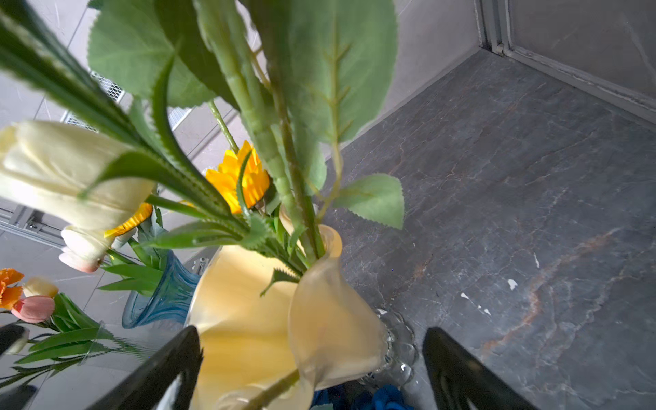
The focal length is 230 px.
Query: Looking at this frame, how far are the fingertips from the yellow vase in cm? A rough figure will do.
Result: 3 cm
